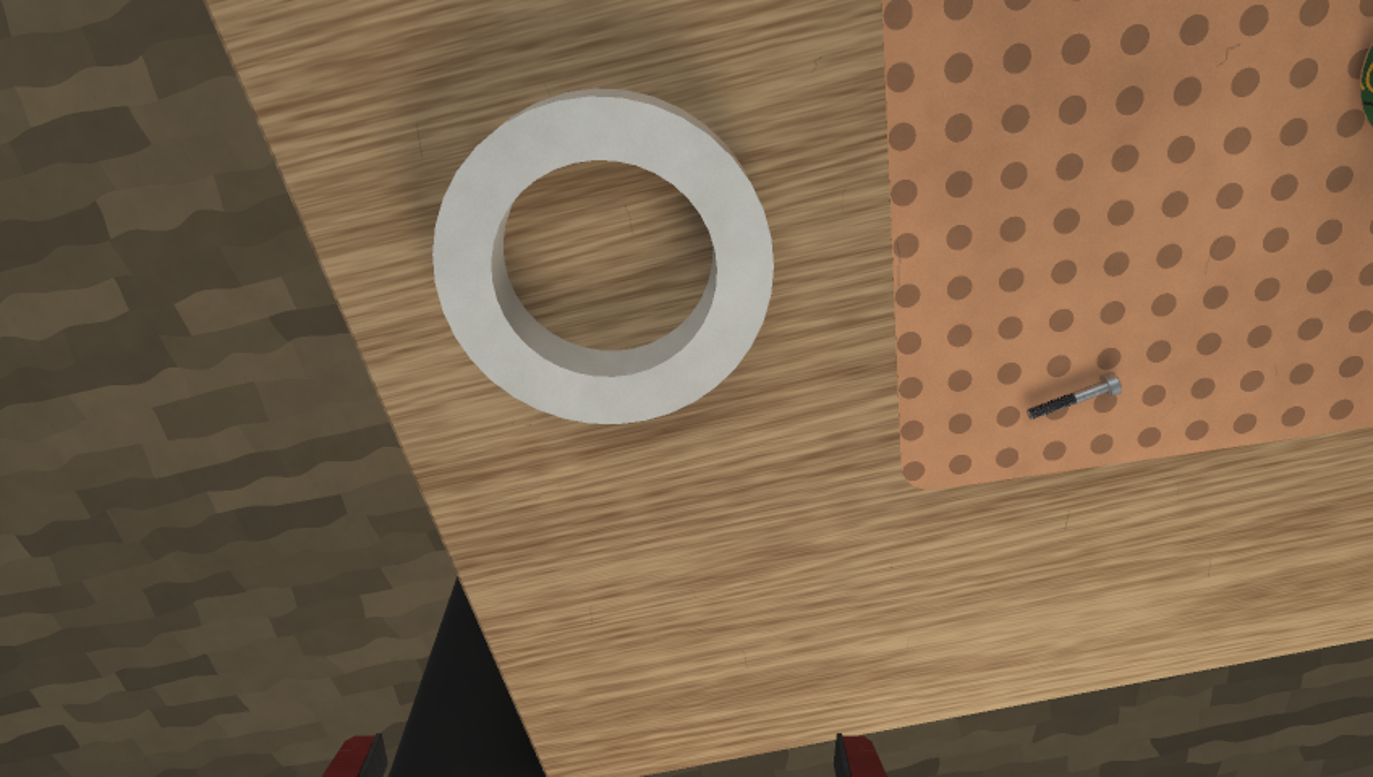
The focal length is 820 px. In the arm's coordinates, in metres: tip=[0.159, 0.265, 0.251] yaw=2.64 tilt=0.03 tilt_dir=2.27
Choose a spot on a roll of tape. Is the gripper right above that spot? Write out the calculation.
Roll of tape: pixel (552, 358)
Spot straight below the gripper: (640, 272)
Gap right in the image ≈ -0.031 m
Gap up in the image ≈ -0.025 m
Image right, in the arm's axes = (cos(yaw), sin(yaw)) = (cos(2.64), sin(2.64)) = (-0.877, 0.481)
Image up, in the arm's axes = (-sin(yaw), cos(yaw)) = (-0.481, -0.877)
Move = gap right × image right + gap up × image up = -0.031 × (-0.877, 0.481) + (-0.025) × (-0.481, -0.877) = (0.039, 0.007) m
Goal = tip + move = (0.159, 0.265) + (0.039, 0.007) = (0.198, 0.272) m
Length of the move = √(0.039² + 0.007²) = 0.040 m
Lined up (within 0.02 m)? 0.040 ≥ 0.02, so no
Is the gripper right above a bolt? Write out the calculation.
Bolt: pixel (1105, 386)
Spot straight below the gripper: (640, 272)
Gap right in the image ≈ 0.181 m
Gap up in the image ≈ -0.045 m
Image right, in the arm's axes = (cos(yaw), sin(yaw)) = (cos(2.64), sin(2.64)) = (-0.877, 0.481)
Image up, in the arm's axes = (-sin(yaw), cos(yaw)) = (-0.481, -0.877)
Move = gap right × image right + gap up × image up = 0.181 × (-0.877, 0.481) + (-0.045) × (-0.481, -0.877) = (-0.137, 0.127) m
Goal = tip + move = (0.159, 0.265) + (-0.137, 0.127) = (0.022, 0.392) m
Length of the move = √((-0.137)² + 0.127²) = 0.187 m
Lined up (within 0.02 m)? 0.187 ≥ 0.02, so no
